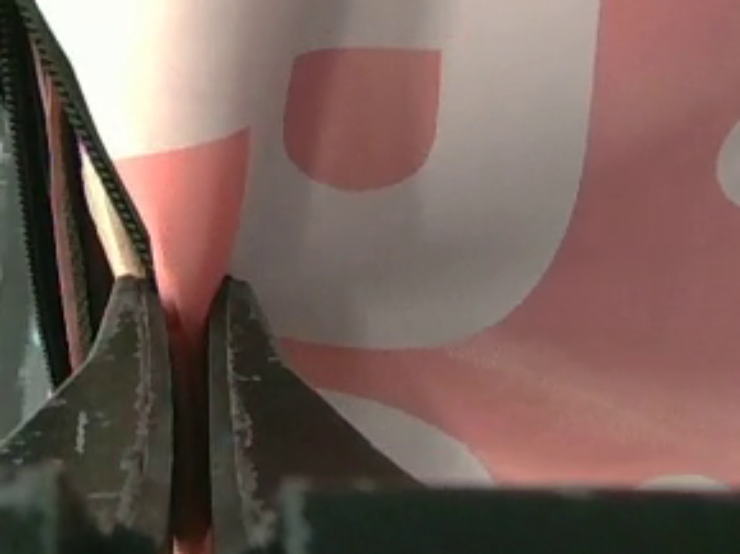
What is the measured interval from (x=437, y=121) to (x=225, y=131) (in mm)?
48

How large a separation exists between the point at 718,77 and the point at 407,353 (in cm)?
7.2

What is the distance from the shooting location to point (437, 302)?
0.173 metres

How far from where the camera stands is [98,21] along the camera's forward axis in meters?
0.124

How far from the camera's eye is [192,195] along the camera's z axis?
12.6cm

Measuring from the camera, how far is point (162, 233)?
0.412 feet

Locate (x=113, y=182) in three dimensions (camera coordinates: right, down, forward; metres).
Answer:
(-0.034, -0.012, 0.128)

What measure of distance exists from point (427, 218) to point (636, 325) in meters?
0.048

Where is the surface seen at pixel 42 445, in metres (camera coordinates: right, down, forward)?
(-0.028, 0.015, 0.084)

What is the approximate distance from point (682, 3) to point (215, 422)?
121mm

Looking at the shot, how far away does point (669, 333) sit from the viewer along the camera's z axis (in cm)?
19.4

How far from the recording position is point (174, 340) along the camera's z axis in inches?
4.59

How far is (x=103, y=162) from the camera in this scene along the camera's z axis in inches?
5.05

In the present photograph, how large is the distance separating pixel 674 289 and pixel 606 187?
2.5cm

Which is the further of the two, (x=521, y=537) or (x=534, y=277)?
(x=534, y=277)

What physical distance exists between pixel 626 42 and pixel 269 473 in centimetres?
12.0

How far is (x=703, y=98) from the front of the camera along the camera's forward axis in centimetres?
18.0

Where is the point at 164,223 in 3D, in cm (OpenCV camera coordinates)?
(-2.6, -0.7, 12.5)

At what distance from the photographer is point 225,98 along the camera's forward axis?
0.127 m
